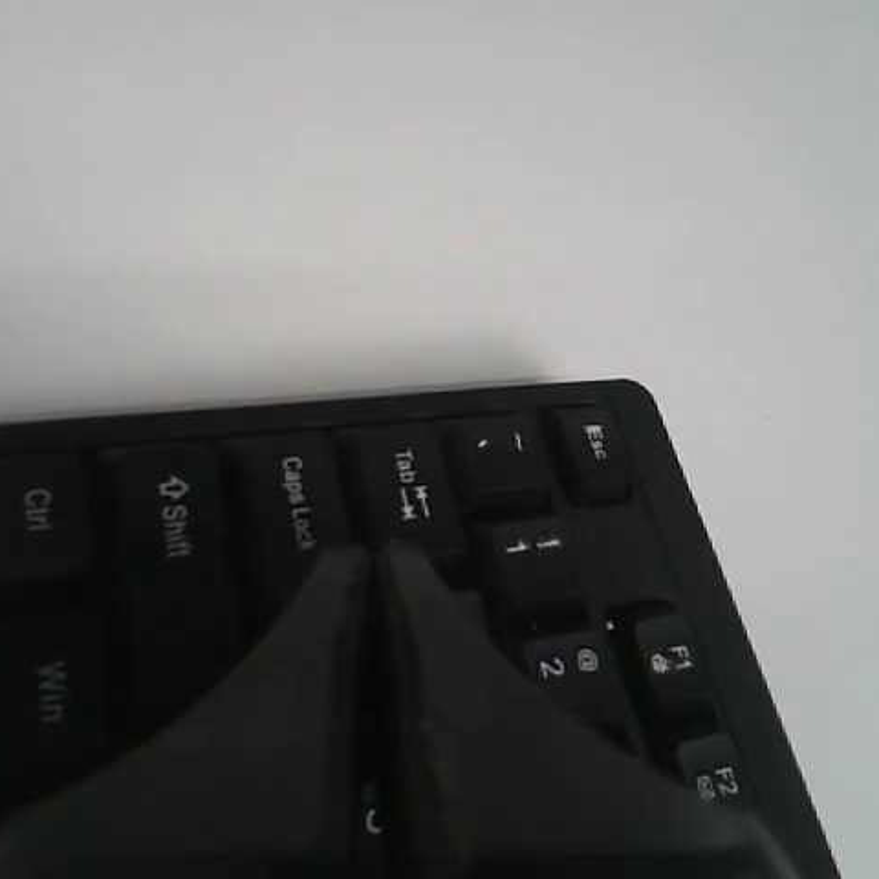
the keyboard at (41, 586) alignment move from the gripper axis:
Left 4 cm and up 1 cm.
